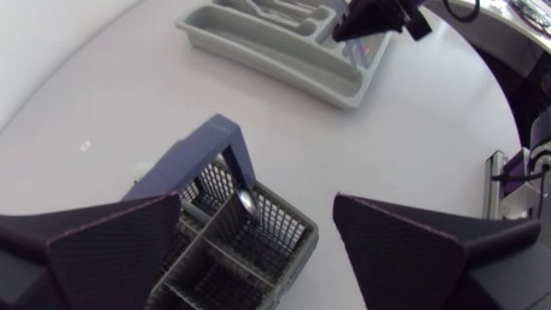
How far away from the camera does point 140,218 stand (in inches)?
3.01

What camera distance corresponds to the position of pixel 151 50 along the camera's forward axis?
0.488 meters

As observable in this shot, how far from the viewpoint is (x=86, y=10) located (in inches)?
18.55

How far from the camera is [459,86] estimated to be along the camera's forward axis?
1.544 ft

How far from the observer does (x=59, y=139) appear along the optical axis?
373 millimetres

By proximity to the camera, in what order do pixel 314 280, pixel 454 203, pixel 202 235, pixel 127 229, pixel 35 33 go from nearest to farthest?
pixel 127 229
pixel 202 235
pixel 314 280
pixel 454 203
pixel 35 33

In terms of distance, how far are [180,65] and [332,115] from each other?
0.287 metres

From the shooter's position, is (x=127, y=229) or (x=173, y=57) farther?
(x=173, y=57)

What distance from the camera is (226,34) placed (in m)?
0.504

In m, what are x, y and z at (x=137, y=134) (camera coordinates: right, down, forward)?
(-0.214, -0.029, 0.386)

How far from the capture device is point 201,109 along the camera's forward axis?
1.355ft

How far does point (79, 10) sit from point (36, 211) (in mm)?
466

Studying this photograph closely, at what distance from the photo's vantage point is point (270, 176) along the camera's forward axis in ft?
1.182

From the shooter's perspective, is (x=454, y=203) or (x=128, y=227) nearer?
(x=128, y=227)

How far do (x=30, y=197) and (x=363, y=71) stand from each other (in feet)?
1.956

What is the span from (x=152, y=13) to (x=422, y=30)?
0.614m

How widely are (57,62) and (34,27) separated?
11.4 cm

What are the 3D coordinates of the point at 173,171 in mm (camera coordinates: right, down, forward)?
(-48, 9, 123)

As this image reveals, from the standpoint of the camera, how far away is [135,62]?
0.469 meters

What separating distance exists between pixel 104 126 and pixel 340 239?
39.9cm

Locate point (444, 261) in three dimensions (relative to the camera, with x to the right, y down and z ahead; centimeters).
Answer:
(3.9, 2.5, 5.1)

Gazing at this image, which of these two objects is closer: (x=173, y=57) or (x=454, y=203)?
(x=454, y=203)

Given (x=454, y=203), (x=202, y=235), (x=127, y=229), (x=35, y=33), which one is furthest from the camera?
(x=35, y=33)
